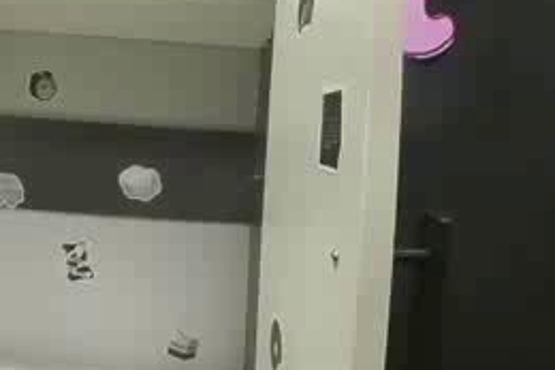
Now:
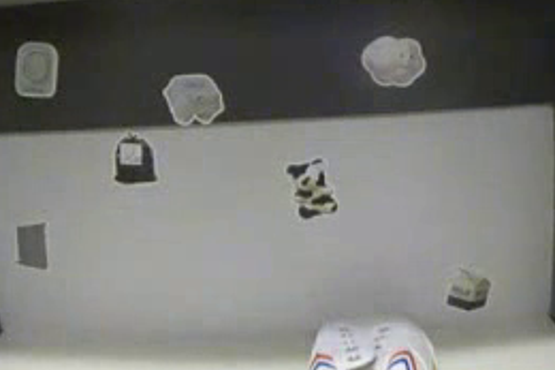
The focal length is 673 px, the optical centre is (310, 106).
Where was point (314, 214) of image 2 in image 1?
[77, 279]
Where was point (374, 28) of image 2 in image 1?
[130, 159]
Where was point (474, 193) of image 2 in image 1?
[190, 278]
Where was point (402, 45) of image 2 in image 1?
[146, 173]
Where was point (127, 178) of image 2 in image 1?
out of view
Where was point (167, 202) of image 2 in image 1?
out of view
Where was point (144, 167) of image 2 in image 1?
out of view
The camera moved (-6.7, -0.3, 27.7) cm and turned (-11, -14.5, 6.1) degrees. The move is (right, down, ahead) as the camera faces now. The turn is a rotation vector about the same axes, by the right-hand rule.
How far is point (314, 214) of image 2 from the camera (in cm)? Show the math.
In image 1: (77, 279)
Lens distortion: too large to triangulate
Depth by eye: about 56.6 cm
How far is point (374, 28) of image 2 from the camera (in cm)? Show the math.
In image 1: (130, 159)
Lens distortion: too large to triangulate
Depth by eye: about 55.2 cm
